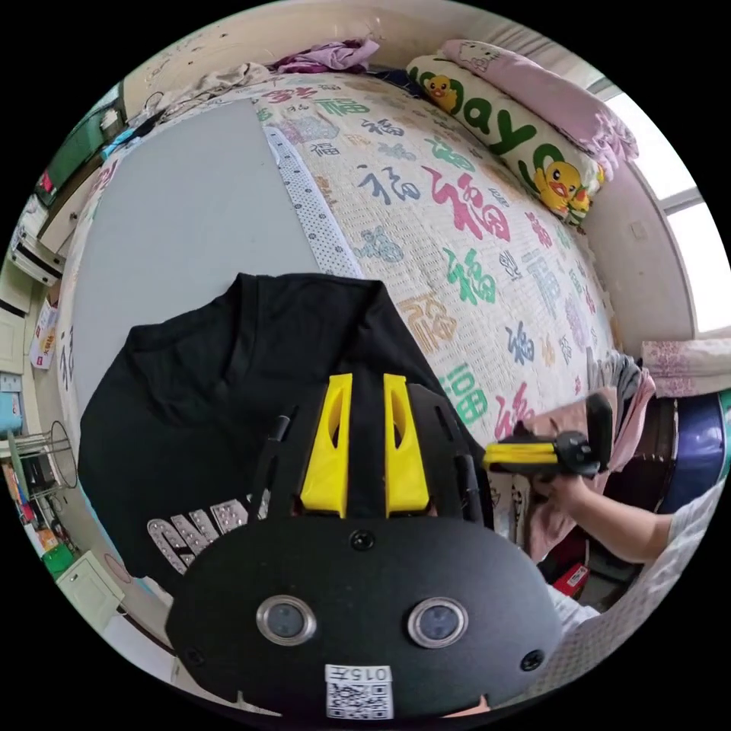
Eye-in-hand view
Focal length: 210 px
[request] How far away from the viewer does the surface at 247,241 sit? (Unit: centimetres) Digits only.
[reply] 27.8
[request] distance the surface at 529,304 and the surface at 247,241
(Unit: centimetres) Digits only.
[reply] 63.2
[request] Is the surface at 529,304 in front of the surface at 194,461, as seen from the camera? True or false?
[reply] False.
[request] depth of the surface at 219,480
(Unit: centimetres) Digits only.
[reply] 24.2
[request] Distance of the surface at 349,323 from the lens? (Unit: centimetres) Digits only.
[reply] 30.7
